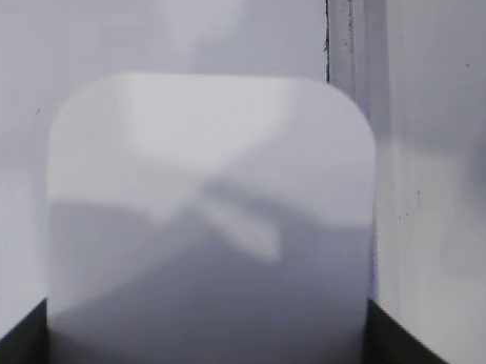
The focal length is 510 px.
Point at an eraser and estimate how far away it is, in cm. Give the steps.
Position in the image: (209, 222)
Endpoints: (52, 279), (366, 279)
Size in the image = 366 - 52 = 314 px
Physical size ≈ 5.9 cm
Depth = focal length × physical size / size in the image = 510 × 5.9 / 314 = 9.6 cm
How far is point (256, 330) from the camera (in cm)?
9.7
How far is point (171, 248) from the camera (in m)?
0.096
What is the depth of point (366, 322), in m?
0.099
